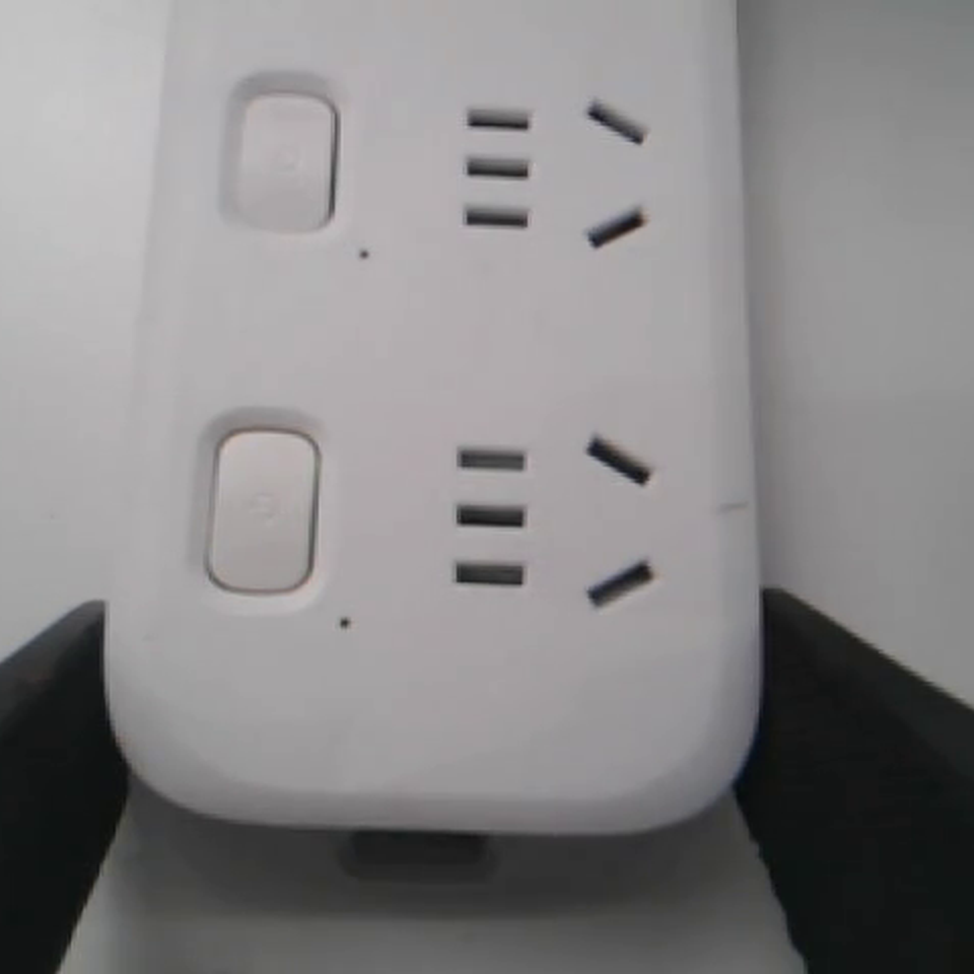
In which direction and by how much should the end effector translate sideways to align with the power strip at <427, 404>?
1 millimeter left
